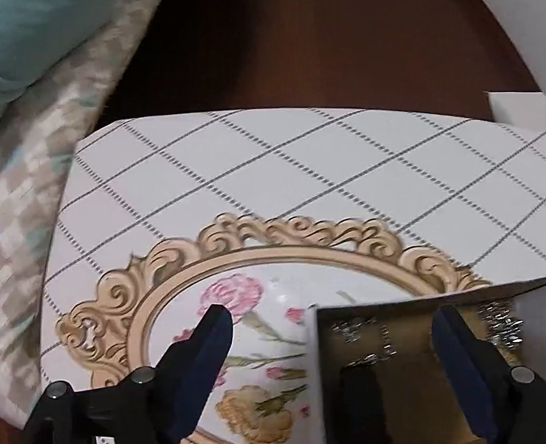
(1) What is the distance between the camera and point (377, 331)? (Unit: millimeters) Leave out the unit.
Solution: 218
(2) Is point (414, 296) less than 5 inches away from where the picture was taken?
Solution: No
